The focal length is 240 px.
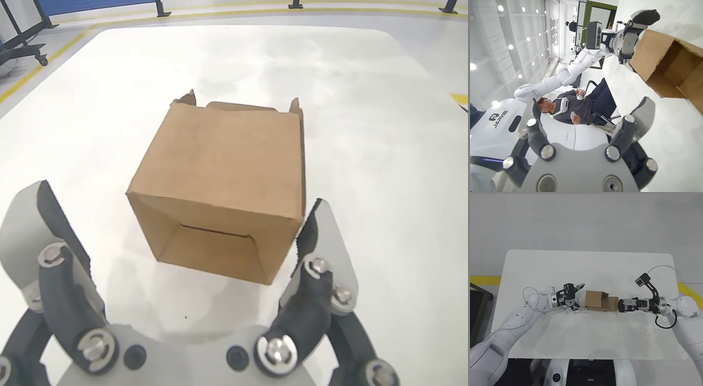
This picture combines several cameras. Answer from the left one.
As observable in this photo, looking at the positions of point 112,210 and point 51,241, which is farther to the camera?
point 112,210

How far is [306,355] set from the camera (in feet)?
0.22

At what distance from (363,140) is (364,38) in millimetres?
315

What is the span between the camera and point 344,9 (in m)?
2.51

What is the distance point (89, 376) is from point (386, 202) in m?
0.23

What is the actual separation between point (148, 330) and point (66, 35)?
11.210ft

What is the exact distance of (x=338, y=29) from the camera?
1.587 feet

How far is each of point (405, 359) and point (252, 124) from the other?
0.16m

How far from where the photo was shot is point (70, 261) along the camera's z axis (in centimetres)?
6.9

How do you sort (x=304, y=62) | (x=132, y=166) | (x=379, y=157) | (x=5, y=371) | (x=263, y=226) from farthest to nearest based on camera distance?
(x=304, y=62)
(x=379, y=157)
(x=132, y=166)
(x=263, y=226)
(x=5, y=371)

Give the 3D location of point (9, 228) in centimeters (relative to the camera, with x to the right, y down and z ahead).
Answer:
(-7.6, 1.3, 6.8)

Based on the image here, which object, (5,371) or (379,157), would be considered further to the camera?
(379,157)

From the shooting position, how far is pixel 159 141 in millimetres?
127

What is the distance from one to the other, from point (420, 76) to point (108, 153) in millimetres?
442

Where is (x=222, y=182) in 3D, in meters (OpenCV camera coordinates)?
(-0.005, -0.005, 0.110)

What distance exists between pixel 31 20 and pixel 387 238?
3.89 meters

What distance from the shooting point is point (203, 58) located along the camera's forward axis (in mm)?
388

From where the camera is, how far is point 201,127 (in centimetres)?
13.3

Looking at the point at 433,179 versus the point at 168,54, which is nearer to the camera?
the point at 433,179

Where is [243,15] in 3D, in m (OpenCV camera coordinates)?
(0.111, -1.833, 2.449)

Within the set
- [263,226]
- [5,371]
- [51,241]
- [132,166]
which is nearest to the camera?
[5,371]

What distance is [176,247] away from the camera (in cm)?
14.8

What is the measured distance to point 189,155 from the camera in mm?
120
